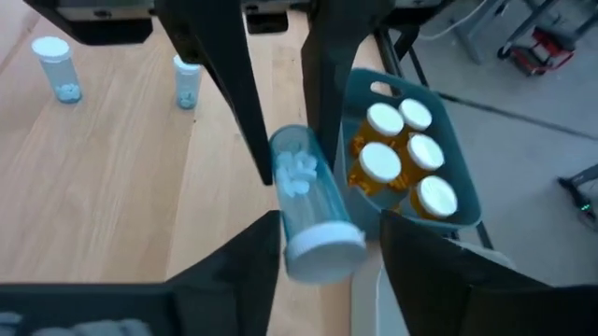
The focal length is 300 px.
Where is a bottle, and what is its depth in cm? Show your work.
Pixel: (50, 48)
Edges: (47, 75), (72, 62)
Size in the image = √((72 − 47)² + (75 − 62)²) = 28 px
True size ≈ 2.7 cm
Depth = focal length × true size / size in the image = 300 × 2.7 / 28 = 28.9 cm
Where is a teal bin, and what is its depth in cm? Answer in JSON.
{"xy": [364, 206], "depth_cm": 27.5}
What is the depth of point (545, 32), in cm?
282.5
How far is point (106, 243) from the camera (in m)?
0.253
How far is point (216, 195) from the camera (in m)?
0.309
